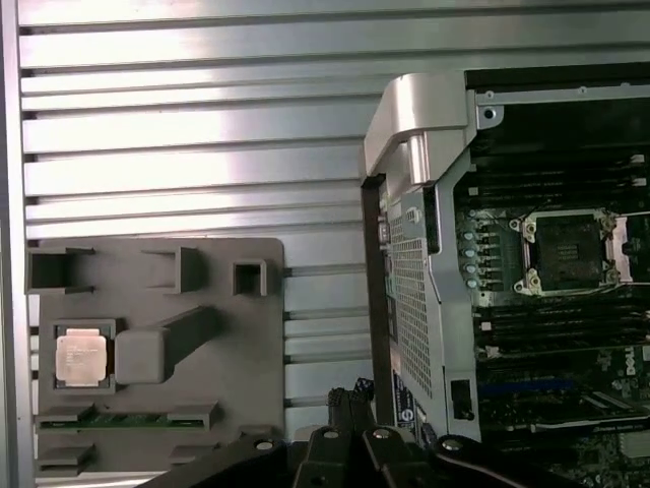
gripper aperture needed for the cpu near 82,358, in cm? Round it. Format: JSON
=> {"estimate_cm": 4}
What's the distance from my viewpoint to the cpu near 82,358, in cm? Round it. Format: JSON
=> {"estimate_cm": 34}
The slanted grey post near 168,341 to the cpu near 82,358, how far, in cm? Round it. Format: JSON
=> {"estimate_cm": 17}
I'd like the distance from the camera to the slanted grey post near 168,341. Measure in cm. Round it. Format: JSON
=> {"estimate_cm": 23}
